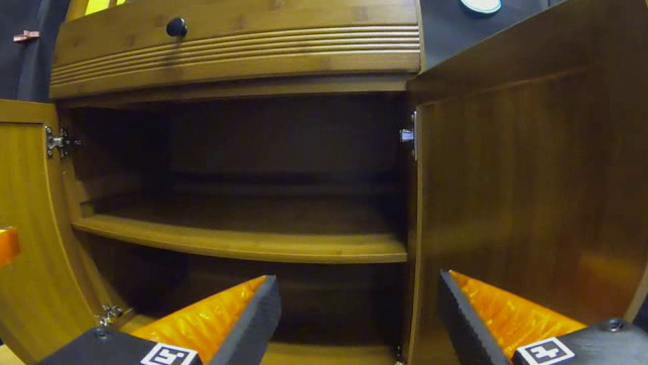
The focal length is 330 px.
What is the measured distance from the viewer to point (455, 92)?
212 millimetres

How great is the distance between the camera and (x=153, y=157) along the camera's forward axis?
692 mm

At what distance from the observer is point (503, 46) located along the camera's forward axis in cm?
13.3

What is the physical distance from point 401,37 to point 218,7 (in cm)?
22.3

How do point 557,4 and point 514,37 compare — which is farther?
point 514,37

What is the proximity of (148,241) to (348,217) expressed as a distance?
1.053 ft

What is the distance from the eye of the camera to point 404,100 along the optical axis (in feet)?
1.162

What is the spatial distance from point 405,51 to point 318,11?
4.37 inches

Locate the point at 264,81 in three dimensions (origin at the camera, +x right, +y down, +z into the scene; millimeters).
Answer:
(-69, -128, 343)

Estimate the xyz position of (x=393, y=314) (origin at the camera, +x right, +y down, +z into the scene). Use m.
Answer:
(0.141, 0.329, 0.638)

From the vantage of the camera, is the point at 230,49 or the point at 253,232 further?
the point at 253,232

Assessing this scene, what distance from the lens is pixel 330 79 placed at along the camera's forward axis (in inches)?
13.29

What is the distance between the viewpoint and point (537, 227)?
12.9cm

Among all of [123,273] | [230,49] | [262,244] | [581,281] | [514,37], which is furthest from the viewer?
[123,273]

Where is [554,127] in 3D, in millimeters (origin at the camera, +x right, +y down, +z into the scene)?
(98, -23, 110)

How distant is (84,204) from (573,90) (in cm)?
64.4

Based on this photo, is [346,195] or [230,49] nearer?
[230,49]

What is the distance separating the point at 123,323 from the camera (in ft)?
1.667

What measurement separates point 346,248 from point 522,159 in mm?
293

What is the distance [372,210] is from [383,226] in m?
0.101

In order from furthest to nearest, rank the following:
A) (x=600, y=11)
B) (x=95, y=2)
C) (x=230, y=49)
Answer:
(x=95, y=2)
(x=230, y=49)
(x=600, y=11)

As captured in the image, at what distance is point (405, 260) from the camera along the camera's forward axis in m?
0.374

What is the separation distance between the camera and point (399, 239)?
1.383 feet
